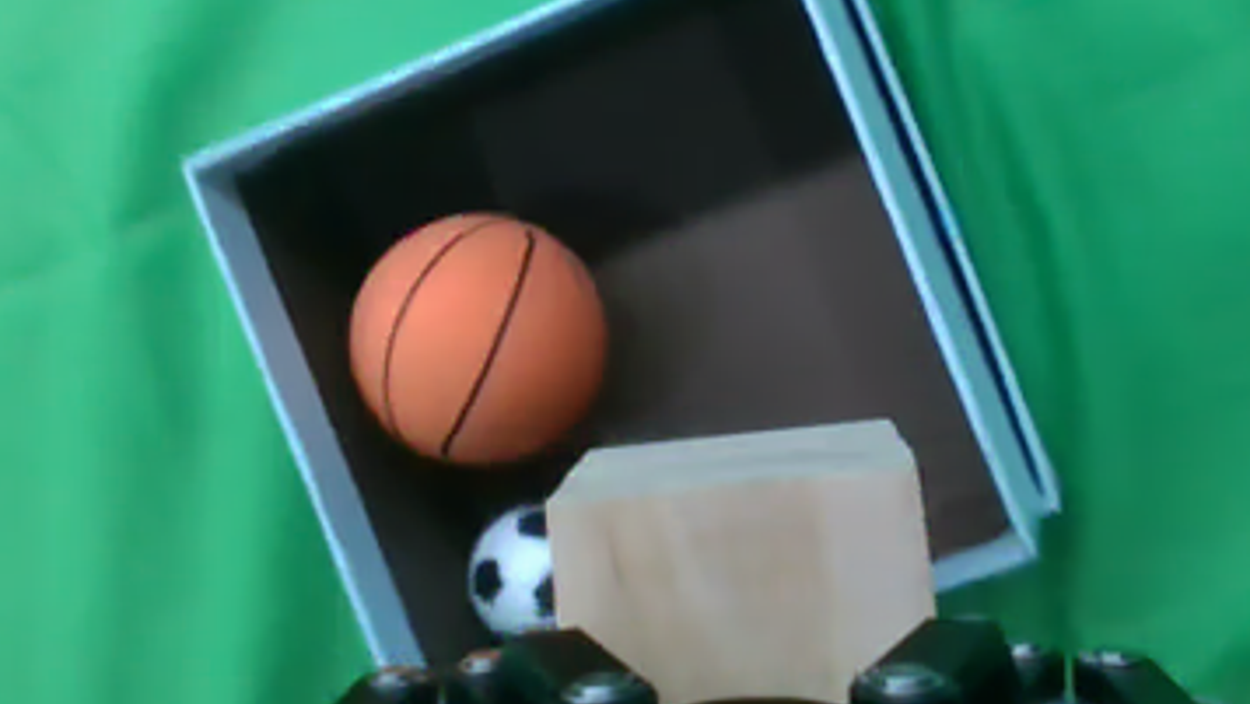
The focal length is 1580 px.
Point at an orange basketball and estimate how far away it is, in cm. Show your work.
Position in the image: (477, 323)
Edge pixels: (351, 339), (603, 339)
Apparent span = 603 - 351 = 252 px
Physical span ~ 5.7 cm
Depth = focal length * physical span / apparent span = 1580 * 5.7 / 252 = 35.7 cm
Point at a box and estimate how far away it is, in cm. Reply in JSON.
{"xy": [674, 117], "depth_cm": 40.6}
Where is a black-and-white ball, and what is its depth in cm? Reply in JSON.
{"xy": [509, 572], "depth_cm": 38.1}
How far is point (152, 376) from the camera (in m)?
0.43
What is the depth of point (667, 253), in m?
0.41
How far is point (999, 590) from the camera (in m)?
0.40
